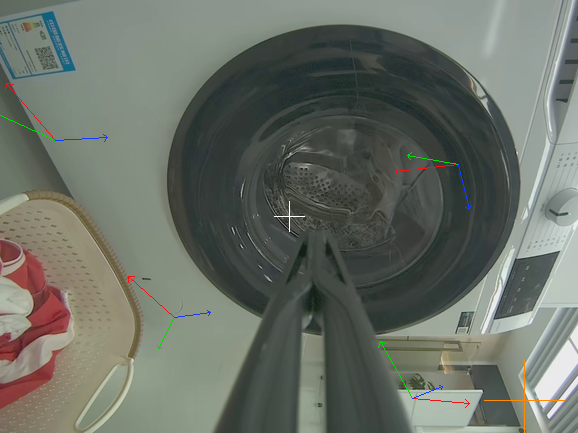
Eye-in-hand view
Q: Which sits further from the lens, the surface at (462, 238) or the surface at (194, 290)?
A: surface at (194, 290)
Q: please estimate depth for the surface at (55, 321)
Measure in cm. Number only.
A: 44.4
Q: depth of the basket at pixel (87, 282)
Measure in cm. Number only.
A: 44.3
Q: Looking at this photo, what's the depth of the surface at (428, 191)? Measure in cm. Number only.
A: 39.0
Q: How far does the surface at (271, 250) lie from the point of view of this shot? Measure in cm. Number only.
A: 51.4
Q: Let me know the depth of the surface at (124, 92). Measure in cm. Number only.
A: 39.8
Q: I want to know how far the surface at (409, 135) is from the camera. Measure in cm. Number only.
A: 35.4
